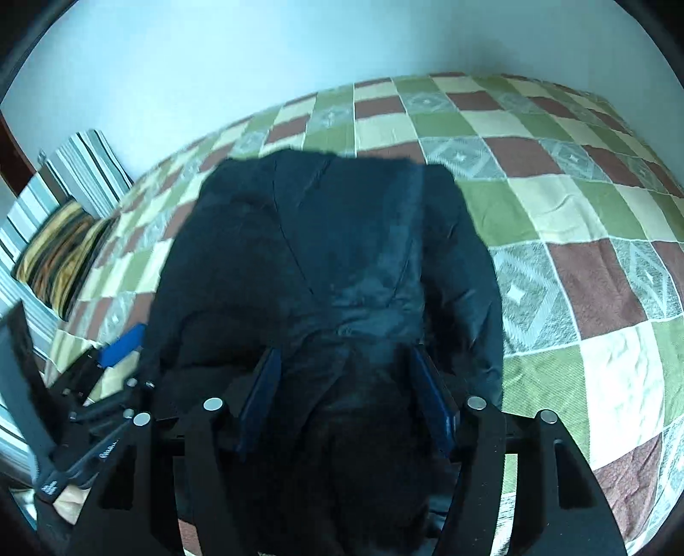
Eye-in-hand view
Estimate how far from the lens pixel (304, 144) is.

The camera is 41.5 cm from pixel (304, 144).

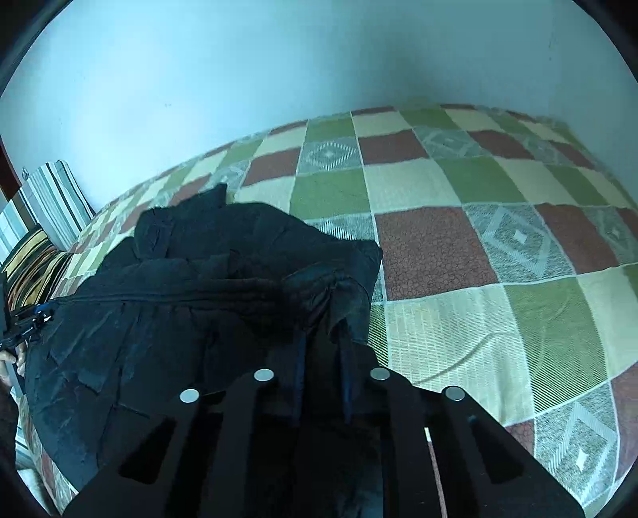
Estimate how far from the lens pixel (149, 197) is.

The camera is 49.7 cm from pixel (149, 197).

